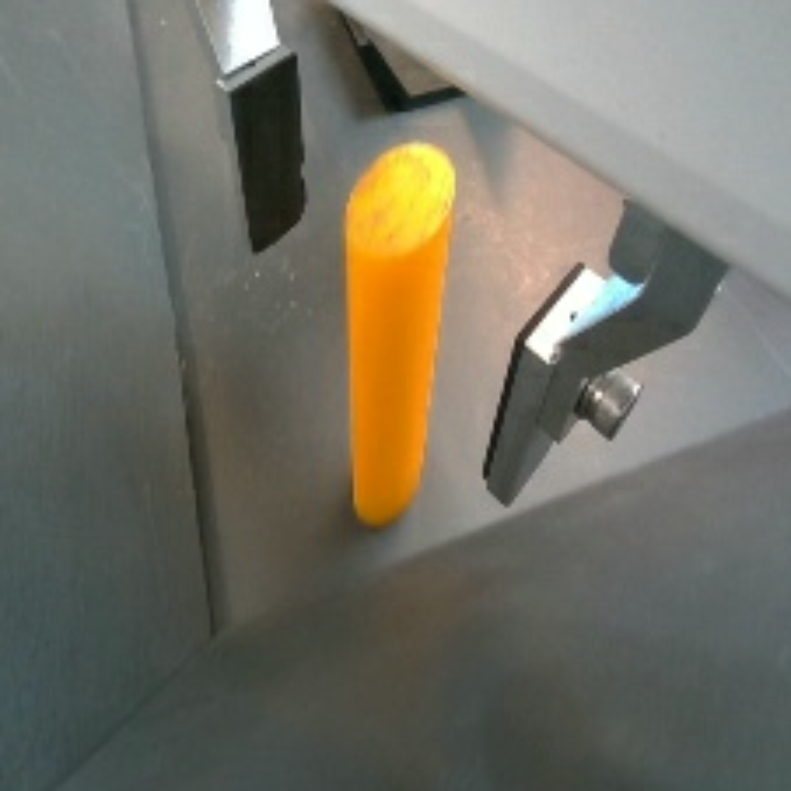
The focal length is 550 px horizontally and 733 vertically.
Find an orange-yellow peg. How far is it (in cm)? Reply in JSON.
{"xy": [400, 211], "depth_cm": 13.0}
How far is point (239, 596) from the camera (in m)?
0.197
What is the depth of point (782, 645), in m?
0.102
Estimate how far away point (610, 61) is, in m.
0.060
